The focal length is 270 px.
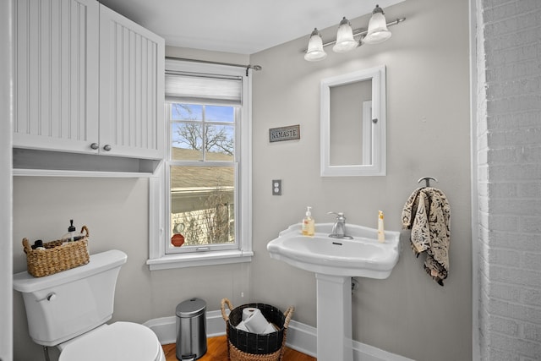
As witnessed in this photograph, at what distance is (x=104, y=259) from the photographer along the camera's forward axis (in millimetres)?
1646

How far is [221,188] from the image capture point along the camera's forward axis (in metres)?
2.33

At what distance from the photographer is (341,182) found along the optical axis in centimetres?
189

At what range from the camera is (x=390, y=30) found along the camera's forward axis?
1698mm

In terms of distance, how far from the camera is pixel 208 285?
2234 millimetres

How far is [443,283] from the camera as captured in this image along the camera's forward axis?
1527mm

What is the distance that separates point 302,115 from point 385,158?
696 millimetres

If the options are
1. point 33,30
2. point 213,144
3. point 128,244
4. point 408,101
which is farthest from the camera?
point 213,144

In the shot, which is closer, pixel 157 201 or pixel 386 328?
pixel 386 328

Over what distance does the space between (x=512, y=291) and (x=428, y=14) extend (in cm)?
150

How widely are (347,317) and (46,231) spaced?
70.9 inches

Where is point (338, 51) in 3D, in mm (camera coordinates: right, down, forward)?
(439, -829, 1747)

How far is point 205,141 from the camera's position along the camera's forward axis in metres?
2.29

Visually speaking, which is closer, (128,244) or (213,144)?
(128,244)

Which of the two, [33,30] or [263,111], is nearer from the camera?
[33,30]

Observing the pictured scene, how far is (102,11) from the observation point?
1542 millimetres

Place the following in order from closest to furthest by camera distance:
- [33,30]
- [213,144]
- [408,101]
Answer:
[33,30], [408,101], [213,144]

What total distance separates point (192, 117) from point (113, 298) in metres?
1.42

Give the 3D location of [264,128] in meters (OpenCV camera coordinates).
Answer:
(-0.05, -0.44, 2.25)

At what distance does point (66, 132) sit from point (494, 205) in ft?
6.75

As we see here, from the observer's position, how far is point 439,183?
5.12ft

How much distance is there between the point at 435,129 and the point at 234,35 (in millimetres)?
1541

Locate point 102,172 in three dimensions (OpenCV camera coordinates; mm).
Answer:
(-991, -45, 1601)
